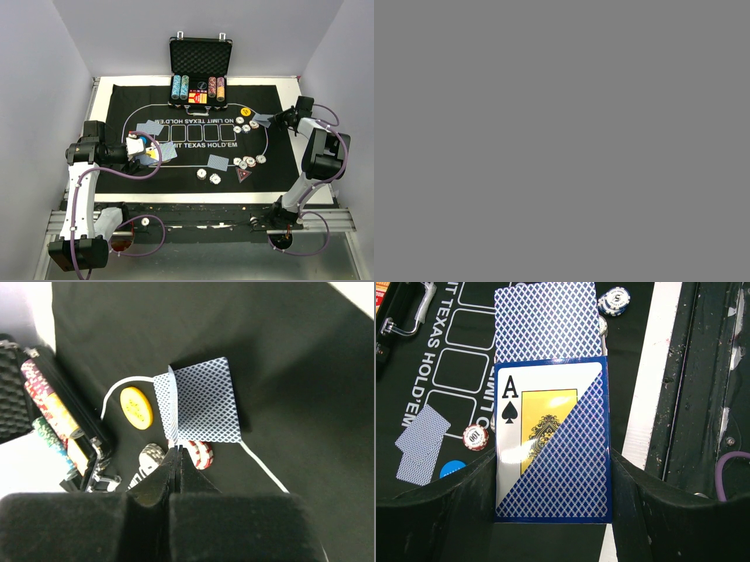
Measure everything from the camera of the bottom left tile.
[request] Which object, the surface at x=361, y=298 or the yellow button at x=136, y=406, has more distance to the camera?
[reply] Probably the yellow button at x=136, y=406.
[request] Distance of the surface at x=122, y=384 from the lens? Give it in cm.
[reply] Its depth is about 26.3 centimetres.
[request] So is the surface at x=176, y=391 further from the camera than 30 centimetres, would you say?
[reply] No.
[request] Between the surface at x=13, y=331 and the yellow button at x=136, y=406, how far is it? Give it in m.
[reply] roughly 0.255 metres
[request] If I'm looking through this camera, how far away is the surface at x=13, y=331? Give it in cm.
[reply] 34.2 centimetres from the camera.
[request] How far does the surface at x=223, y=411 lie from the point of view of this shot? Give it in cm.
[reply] Roughly 17.1 centimetres.
